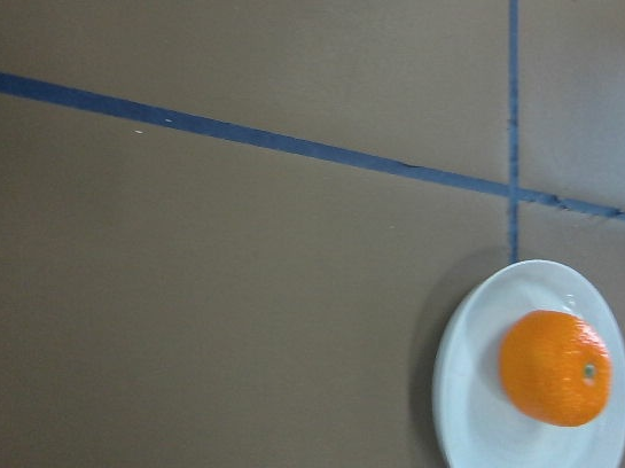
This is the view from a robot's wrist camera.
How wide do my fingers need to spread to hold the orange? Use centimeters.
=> 7.4 cm.
